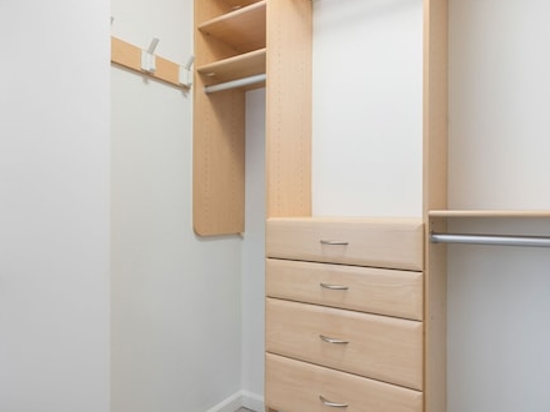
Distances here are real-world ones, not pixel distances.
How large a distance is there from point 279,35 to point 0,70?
3.38ft

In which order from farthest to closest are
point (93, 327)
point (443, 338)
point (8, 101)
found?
1. point (443, 338)
2. point (93, 327)
3. point (8, 101)

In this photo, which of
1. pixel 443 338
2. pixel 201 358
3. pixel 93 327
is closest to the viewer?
pixel 93 327

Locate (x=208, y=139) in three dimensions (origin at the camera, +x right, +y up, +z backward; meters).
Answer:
(-0.34, 0.35, -1.94)

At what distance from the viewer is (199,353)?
194 centimetres

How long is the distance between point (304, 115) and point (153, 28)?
2.59 feet

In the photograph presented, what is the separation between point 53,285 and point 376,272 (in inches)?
39.0

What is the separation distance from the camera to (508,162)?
1335 millimetres

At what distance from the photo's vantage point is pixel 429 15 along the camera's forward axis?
121 centimetres

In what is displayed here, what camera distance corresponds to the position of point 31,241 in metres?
1.01

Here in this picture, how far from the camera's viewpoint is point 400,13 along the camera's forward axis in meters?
1.56

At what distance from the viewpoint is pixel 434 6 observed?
125cm

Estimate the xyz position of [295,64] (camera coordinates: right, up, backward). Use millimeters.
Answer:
(101, 658, -1690)

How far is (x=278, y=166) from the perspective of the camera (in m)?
1.61

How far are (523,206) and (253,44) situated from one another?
160 cm

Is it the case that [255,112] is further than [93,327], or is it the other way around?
[255,112]

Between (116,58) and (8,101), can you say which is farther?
(116,58)

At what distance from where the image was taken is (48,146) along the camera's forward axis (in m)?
1.05

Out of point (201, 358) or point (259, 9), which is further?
point (201, 358)

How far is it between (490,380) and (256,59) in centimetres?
169

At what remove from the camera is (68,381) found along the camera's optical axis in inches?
42.6

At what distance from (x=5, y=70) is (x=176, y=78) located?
2.92ft

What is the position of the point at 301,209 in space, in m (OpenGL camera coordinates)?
(0.14, -0.02, -1.76)
